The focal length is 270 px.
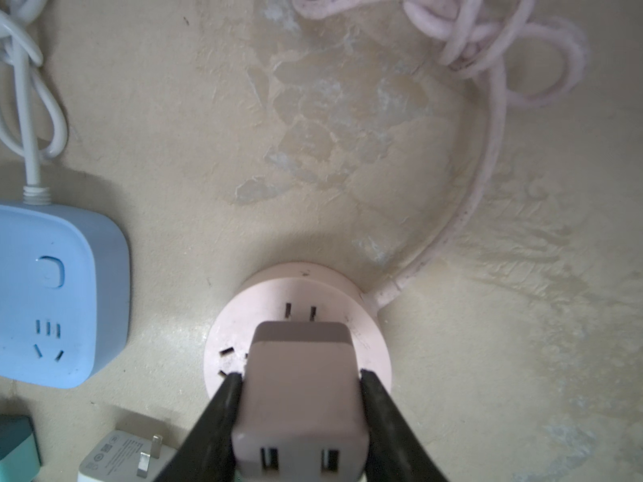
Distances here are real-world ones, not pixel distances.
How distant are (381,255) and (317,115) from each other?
0.082 m

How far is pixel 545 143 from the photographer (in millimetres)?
149

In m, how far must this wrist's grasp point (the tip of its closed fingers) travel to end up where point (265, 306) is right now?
0.051

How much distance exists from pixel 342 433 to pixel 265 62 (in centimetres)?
16.1

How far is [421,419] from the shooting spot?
17.6 cm

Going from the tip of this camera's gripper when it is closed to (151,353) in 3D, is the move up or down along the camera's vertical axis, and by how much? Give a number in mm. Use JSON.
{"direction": "down", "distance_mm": 22}

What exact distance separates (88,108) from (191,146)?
6.7 cm

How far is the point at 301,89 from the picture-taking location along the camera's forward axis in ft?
0.481

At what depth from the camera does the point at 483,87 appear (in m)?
0.145

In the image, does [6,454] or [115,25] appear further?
[6,454]

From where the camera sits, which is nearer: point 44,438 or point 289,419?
point 289,419

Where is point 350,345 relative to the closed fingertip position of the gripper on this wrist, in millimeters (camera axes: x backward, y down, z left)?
(-10, -12, -19)

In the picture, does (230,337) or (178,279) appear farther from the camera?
(178,279)

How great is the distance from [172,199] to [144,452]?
15.5cm

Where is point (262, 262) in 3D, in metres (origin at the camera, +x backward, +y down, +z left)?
(-0.163, 0.012, 0.037)

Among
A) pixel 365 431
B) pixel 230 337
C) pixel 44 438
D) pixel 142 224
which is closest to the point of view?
pixel 365 431

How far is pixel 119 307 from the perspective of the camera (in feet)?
0.516

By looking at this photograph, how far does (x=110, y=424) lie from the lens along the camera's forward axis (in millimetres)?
185

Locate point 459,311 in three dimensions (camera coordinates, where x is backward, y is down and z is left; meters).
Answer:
(-0.164, 0.038, -0.079)

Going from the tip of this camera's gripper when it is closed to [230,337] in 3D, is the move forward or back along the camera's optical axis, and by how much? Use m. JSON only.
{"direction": "forward", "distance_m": 0.046}

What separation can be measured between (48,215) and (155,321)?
8.1 centimetres

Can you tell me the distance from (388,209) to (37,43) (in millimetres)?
223

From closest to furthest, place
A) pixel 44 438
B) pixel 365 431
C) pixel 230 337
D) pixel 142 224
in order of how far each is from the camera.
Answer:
pixel 365 431
pixel 230 337
pixel 142 224
pixel 44 438

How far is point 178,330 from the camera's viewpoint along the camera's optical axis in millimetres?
172

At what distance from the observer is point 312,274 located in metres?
0.142

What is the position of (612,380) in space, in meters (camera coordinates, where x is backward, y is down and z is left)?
(-0.170, 0.075, -0.165)

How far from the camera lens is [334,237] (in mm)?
159
